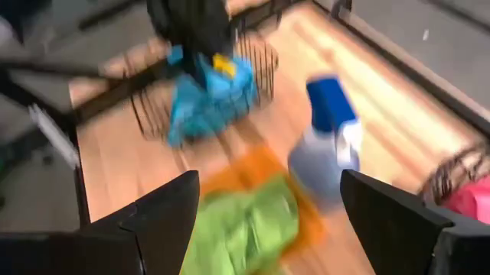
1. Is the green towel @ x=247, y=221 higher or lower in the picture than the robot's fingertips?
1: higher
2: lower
2
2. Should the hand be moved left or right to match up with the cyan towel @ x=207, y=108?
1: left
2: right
1
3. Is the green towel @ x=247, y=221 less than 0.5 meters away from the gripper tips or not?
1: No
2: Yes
2
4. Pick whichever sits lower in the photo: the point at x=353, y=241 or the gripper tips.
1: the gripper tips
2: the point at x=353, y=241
2
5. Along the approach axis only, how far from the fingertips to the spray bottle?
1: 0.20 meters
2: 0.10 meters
1
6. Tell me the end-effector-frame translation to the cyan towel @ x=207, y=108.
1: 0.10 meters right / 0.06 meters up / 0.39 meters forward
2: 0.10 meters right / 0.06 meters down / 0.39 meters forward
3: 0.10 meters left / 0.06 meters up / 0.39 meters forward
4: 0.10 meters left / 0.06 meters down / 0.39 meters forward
4
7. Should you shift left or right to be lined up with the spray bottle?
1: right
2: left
1
